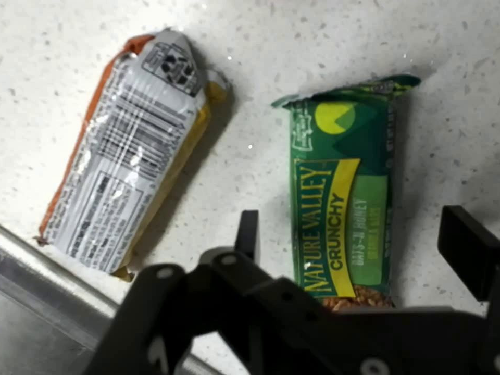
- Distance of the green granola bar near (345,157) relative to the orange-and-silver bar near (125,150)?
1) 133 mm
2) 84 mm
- 2
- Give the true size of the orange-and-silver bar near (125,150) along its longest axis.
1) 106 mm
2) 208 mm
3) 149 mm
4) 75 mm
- 1
